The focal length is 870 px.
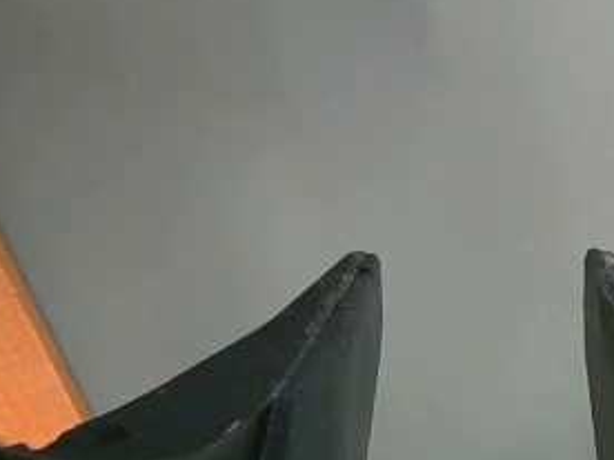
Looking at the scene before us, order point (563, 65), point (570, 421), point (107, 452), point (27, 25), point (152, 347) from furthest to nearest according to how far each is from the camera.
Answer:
point (570, 421), point (152, 347), point (563, 65), point (27, 25), point (107, 452)

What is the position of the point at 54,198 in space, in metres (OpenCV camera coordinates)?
(-0.055, -0.007, 0.207)

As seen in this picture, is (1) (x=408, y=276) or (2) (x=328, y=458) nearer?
(2) (x=328, y=458)

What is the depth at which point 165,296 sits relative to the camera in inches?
8.92

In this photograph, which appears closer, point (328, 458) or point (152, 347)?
point (328, 458)

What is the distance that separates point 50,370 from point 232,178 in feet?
0.195

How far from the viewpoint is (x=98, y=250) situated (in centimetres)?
21.6

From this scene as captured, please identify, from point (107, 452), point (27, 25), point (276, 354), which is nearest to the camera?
point (107, 452)

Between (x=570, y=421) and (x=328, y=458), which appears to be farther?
(x=570, y=421)

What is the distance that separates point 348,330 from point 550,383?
172mm

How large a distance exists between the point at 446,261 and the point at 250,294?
52 millimetres

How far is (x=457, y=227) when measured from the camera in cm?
23.0

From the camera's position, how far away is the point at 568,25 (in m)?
0.203

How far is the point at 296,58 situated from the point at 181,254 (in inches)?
2.24

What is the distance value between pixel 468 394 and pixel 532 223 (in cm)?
6.2

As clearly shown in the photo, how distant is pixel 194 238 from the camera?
219 millimetres

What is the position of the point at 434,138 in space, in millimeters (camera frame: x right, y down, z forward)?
(32, -23, 215)

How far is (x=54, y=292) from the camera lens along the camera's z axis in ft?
0.723

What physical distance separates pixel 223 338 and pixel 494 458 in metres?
0.105

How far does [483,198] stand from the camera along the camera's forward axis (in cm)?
22.7

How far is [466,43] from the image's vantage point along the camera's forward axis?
0.201 m

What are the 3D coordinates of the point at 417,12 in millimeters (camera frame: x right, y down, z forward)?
(25, -50, 196)

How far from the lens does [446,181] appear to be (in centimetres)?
22.2
